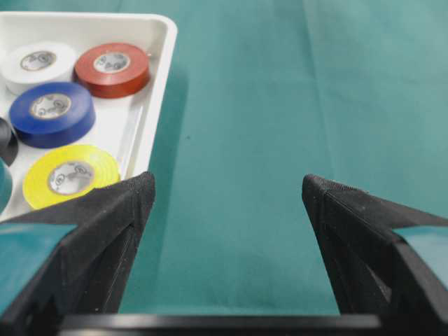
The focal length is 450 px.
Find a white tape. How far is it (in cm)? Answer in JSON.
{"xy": [35, 64], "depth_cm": 47.4}
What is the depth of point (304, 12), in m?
0.578
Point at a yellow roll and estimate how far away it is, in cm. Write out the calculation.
Location: (73, 169)
Opposite edges: (23, 187), (113, 157)
Span in pixels = √((113 - 23)² + (187 - 157)²) = 95 px
Physical span ≈ 7.3 cm
Distance = focal length · physical span / span in pixels = 450 · 7.3 / 95 = 34.6 cm
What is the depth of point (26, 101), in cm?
42.2
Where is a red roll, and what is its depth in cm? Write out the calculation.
Location: (113, 69)
Opposite edges: (75, 70), (148, 70)
Span in pixels = 148 - 75 = 73 px
Physical span ≈ 7.5 cm
Distance = focal length · physical span / span in pixels = 450 · 7.5 / 73 = 46.2 cm
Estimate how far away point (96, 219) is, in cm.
11.5
